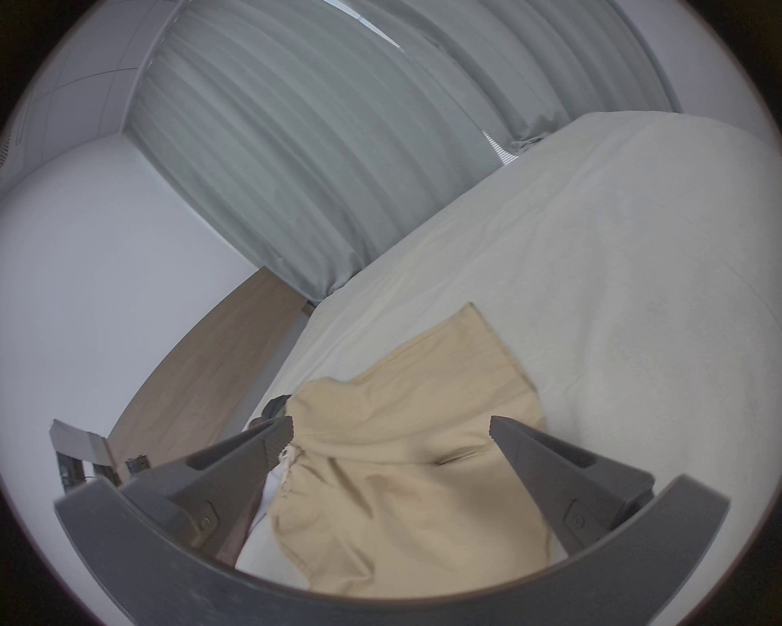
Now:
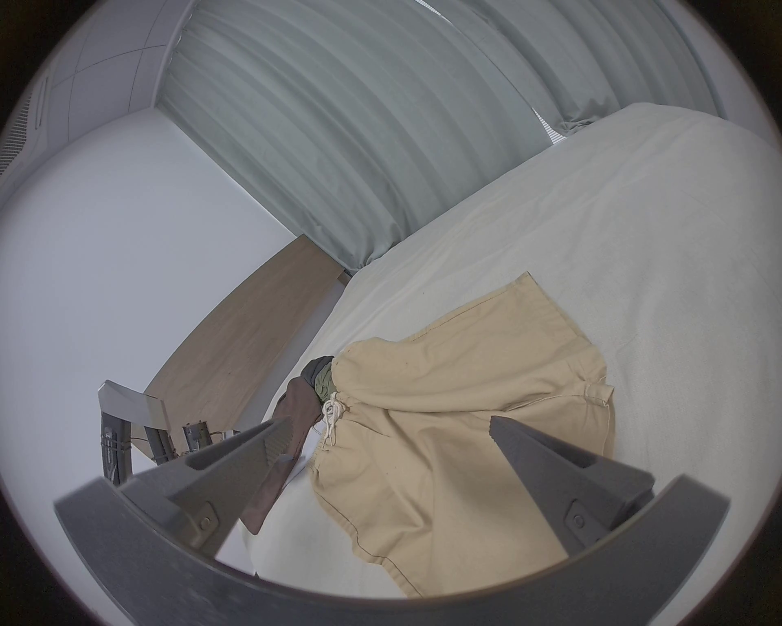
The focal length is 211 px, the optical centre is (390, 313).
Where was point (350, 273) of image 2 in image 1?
[313, 304]
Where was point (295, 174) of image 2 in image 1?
[254, 206]
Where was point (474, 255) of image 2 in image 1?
[423, 285]
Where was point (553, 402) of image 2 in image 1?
[486, 455]
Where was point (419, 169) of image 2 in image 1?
[374, 198]
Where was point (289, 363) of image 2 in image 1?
[253, 403]
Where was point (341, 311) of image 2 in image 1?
[303, 345]
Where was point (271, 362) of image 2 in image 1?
[234, 401]
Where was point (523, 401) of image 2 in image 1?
[456, 454]
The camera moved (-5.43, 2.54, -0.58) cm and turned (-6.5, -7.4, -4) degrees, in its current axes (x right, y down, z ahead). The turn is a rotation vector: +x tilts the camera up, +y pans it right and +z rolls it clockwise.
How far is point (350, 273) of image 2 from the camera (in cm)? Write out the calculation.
Match in image 1: (313, 304)
Lens distortion: small
Corrected for the turn = (313, 304) rotated by (6.5, 7.4, 4) degrees = (344, 276)
Disparity in x = 344 − 350 = -6 px, too small to triangulate
Estimated depth ≈ 148.7 cm
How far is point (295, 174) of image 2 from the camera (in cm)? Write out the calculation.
Match in image 1: (254, 206)
Lens distortion: too large to triangulate
Estimated depth ≈ 107.9 cm
